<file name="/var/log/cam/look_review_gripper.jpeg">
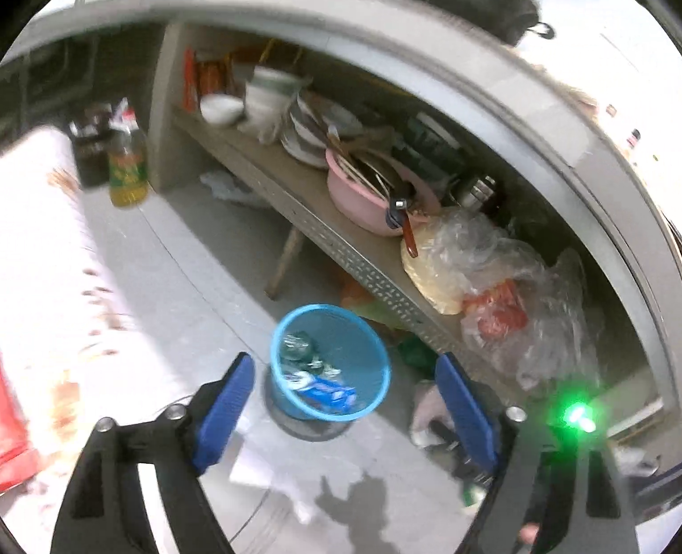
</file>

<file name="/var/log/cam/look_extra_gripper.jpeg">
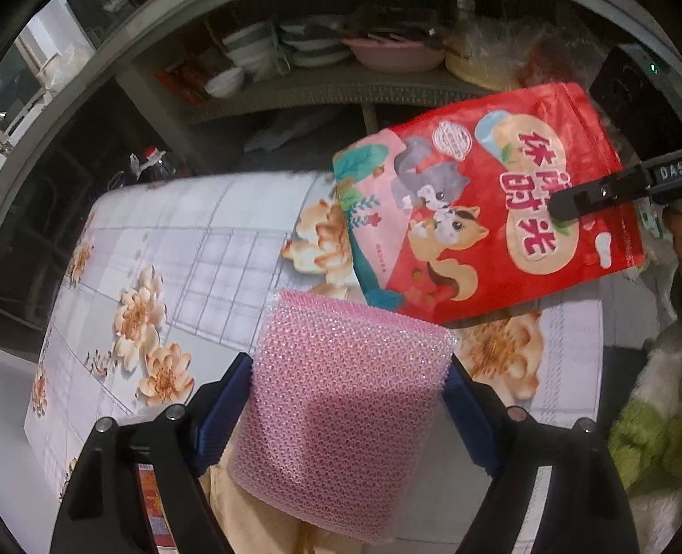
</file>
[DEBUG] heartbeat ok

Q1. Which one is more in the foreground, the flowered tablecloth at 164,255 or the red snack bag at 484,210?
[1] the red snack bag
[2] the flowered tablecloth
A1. [1]

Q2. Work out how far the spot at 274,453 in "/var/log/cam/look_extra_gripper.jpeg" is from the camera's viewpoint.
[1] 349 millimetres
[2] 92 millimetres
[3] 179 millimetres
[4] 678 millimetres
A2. [2]

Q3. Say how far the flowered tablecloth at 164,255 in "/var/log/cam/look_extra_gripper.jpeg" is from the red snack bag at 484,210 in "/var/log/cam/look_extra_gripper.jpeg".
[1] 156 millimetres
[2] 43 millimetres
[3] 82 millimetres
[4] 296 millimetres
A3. [4]

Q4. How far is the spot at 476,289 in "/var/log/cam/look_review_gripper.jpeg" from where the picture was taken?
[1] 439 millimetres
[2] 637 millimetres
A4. [1]

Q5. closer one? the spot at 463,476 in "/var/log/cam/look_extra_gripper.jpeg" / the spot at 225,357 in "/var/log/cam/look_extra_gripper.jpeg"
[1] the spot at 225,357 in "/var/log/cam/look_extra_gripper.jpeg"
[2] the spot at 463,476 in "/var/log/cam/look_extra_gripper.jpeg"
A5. [2]

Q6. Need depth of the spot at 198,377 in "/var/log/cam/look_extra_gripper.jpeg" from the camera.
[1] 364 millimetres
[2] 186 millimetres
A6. [2]

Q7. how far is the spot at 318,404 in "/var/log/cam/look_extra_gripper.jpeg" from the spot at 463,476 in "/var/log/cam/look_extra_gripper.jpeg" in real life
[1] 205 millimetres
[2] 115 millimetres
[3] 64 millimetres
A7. [2]

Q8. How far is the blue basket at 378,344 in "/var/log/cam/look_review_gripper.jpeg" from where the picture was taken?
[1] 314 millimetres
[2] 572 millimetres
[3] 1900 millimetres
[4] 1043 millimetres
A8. [2]

